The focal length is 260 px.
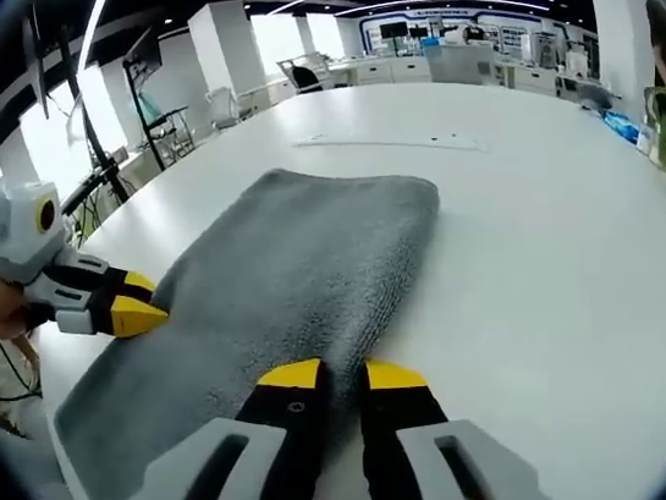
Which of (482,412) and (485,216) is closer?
(482,412)

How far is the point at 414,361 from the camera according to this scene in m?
0.121

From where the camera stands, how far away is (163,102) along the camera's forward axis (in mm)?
3230

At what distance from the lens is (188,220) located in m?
0.302

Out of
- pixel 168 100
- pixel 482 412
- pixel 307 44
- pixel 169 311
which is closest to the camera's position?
pixel 482 412

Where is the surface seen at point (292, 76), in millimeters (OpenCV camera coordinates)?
(-381, -1628, 2017)

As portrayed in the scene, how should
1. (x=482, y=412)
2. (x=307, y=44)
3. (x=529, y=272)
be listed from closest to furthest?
1. (x=482, y=412)
2. (x=529, y=272)
3. (x=307, y=44)

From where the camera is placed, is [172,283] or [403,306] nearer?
[403,306]

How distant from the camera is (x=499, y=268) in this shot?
146 millimetres

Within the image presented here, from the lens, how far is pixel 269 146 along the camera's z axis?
1.471ft

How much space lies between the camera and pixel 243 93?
3.292 metres

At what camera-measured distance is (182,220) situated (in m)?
0.307

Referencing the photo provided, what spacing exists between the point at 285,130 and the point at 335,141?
190 mm

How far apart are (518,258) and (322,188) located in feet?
0.562

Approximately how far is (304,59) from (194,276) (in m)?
2.831

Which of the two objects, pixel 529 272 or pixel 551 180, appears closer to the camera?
pixel 529 272

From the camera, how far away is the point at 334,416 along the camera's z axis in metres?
0.102

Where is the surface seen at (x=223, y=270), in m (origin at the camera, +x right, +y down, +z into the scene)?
(-0.084, 0.016, 0.184)

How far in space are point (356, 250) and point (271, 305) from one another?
0.209 ft

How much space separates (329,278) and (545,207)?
20.2 cm

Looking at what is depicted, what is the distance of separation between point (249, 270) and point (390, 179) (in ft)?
0.436

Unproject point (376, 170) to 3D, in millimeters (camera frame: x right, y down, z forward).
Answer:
(49, -88, 276)

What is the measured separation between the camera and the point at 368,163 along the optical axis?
0.966 ft
